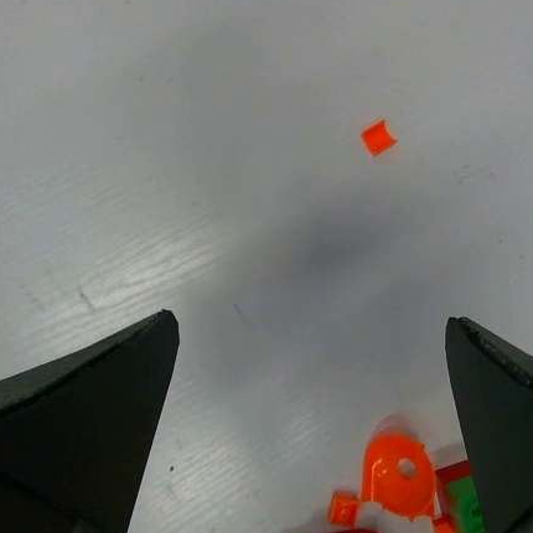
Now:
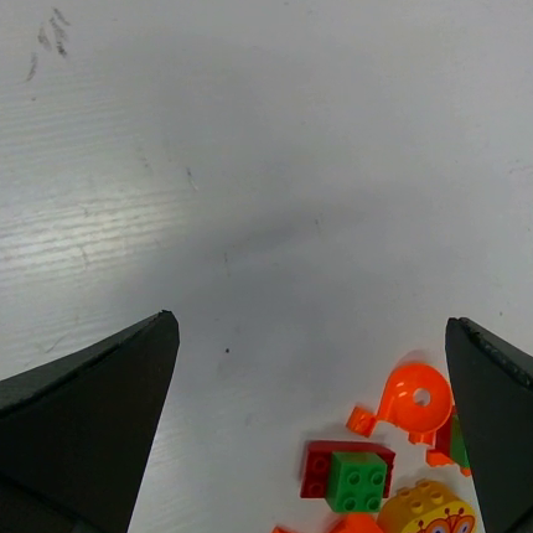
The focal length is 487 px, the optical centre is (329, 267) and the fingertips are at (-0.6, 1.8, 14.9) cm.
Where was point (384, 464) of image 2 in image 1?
out of view
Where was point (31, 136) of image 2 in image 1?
out of view
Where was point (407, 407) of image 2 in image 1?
[391, 484]
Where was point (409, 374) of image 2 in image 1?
[389, 445]
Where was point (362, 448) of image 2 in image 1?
out of view
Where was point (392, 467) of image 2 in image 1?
out of view
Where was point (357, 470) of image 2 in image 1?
out of view
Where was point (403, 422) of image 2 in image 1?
[389, 502]
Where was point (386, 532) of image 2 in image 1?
out of view
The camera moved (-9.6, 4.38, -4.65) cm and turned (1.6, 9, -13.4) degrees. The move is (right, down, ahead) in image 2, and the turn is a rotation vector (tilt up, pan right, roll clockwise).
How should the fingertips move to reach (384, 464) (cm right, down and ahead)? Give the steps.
In image 1: out of view, so can't triangulate
Depth by eye: about 30.8 cm
Right of the camera = (x - centre x) * depth / focal length = (384 - 329) * 30.8 / 487 = 3.5 cm
Down from the camera = (y - centre y) * depth / focal length = (464 - 267) * 30.8 / 487 = 12.5 cm
Offset = (right, down, depth) - fingertips = (3.5, 12.5, 30.8) - (-0.6, 1.8, 14.9) = (4.1, 10.7, 15.9) cm
Between the fingers? no
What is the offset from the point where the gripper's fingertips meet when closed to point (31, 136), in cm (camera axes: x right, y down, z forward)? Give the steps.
In image 1: out of view, so can't triangulate
Depth by eye: about 26.7 cm
Right of the camera: about -16.6 cm
Down from the camera: about -7.2 cm
Offset = (right, down, depth) - fingertips = (-16.6, -7.2, 26.7) - (-0.6, 1.8, 14.9) = (-16.0, -9.0, 11.8) cm
Between the fingers? no
